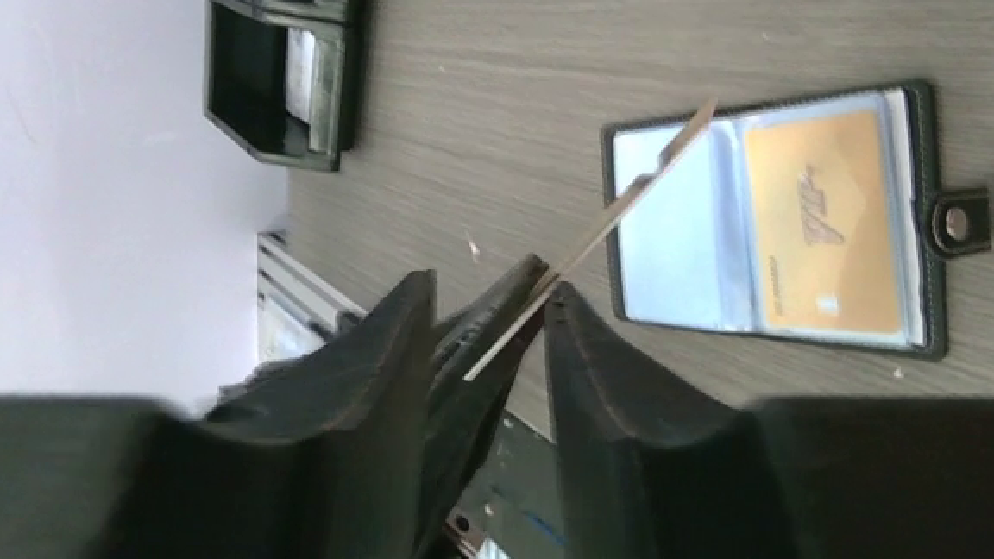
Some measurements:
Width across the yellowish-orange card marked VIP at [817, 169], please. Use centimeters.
5.0 cm.
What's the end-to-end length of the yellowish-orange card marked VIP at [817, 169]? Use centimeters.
8.4 cm.
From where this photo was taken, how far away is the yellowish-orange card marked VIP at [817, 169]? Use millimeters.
265 mm.
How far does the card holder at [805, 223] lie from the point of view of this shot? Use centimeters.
27.1 cm.
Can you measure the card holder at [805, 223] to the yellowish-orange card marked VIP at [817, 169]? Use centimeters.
2.2 cm.
